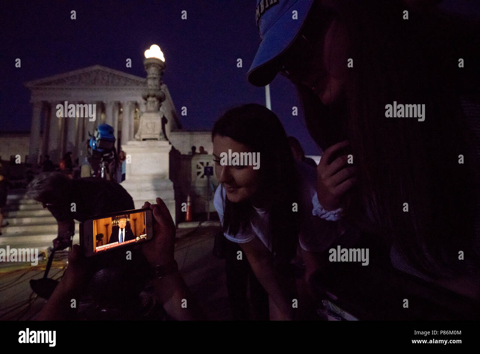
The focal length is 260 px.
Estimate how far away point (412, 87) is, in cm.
58.0
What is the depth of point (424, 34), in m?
0.586
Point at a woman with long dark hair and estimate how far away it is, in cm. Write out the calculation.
Location: (265, 200)
Edges: (243, 105), (292, 317)
Size in pixels = sqrt((292 - 243)^2 + (317 - 105)^2) = 218 px
Physical size ≈ 85.0 cm
Distance = focal length * physical size / size in pixels = 260 * 85.0 / 218 = 101.4 cm
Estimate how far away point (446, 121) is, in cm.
57.6
